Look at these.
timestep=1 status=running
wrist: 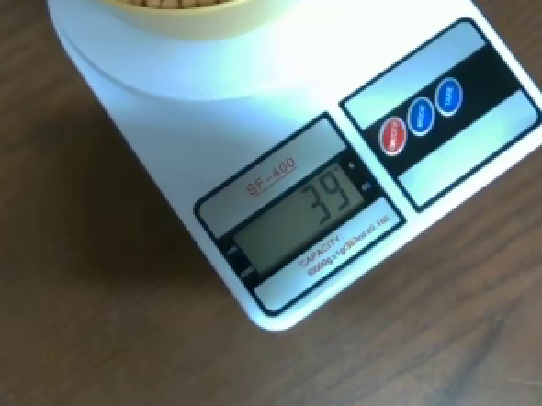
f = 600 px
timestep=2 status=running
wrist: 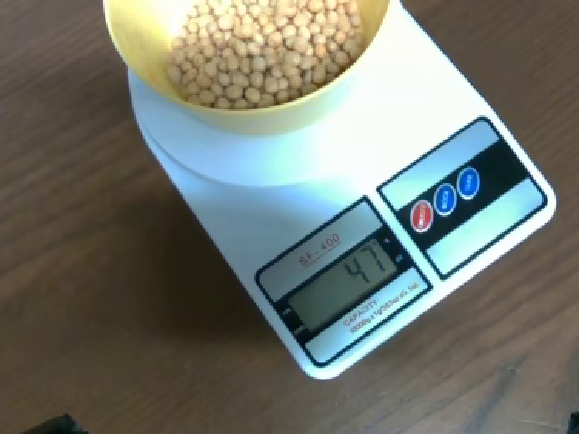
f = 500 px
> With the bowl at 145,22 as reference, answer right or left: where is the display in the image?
right
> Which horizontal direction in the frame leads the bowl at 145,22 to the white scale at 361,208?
right
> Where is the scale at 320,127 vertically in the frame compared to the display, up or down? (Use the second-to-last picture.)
up
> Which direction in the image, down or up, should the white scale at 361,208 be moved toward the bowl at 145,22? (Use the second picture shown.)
up
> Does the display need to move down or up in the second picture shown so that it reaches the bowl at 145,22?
up
